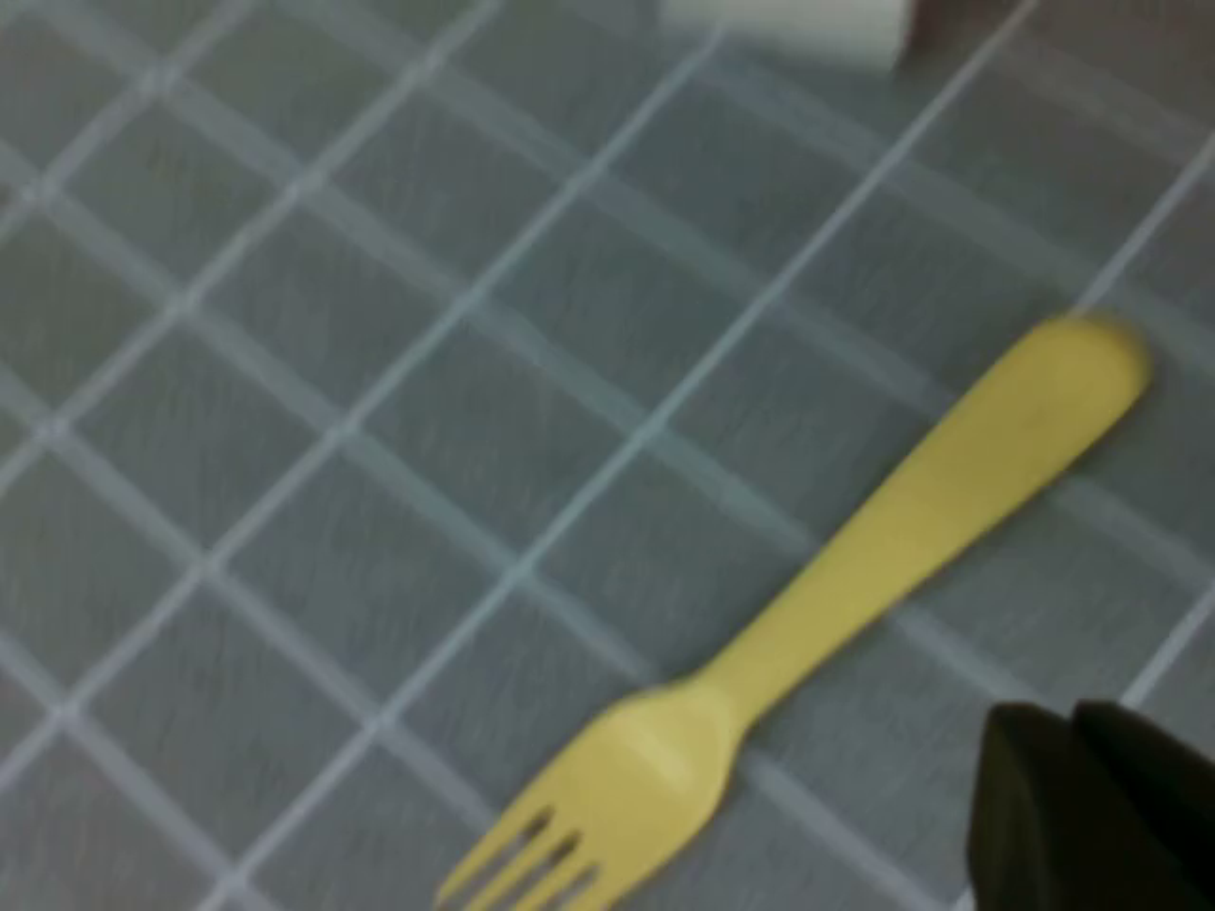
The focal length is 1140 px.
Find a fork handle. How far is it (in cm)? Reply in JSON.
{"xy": [1060, 388], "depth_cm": 20.2}
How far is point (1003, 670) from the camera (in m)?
0.197
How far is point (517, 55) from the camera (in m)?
0.249
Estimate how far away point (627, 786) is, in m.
0.189
